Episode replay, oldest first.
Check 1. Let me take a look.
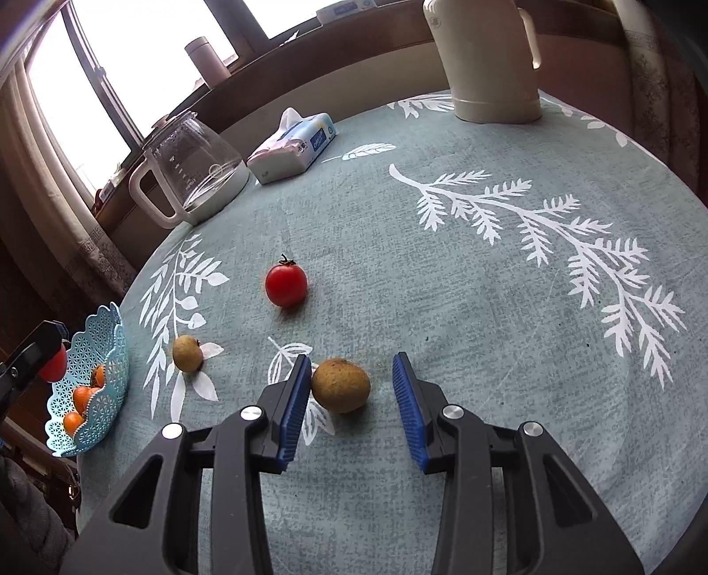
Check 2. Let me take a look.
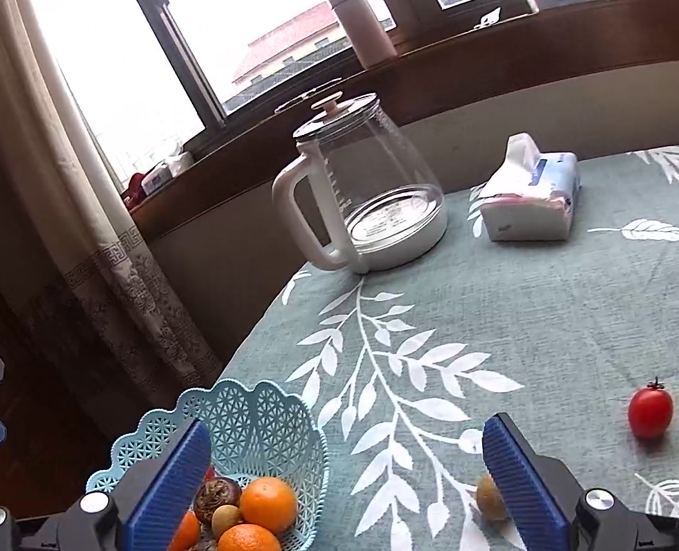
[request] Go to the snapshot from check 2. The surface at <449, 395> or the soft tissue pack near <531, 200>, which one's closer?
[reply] The soft tissue pack near <531, 200> and the surface at <449, 395> differ in depth, and the closer of them is the surface at <449, 395>.
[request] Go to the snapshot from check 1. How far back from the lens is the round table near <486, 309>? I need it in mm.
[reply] The z-distance from the camera to the round table near <486, 309> is 123 millimetres.
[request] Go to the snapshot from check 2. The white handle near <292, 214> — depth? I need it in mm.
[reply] The distance between the lens and the white handle near <292, 214> is 416 millimetres.
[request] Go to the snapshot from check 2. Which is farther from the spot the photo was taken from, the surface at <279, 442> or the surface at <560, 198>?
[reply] Of the two, the surface at <279, 442> and the surface at <560, 198>, the farther is the surface at <560, 198>.
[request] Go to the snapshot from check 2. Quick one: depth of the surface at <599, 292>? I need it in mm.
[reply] The surface at <599, 292> appears at a camera distance of 265 millimetres.
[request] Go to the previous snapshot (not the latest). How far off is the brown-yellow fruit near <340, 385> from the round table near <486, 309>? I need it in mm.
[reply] Measured point to point, the round table near <486, 309> and the brown-yellow fruit near <340, 385> are 78 millimetres apart.
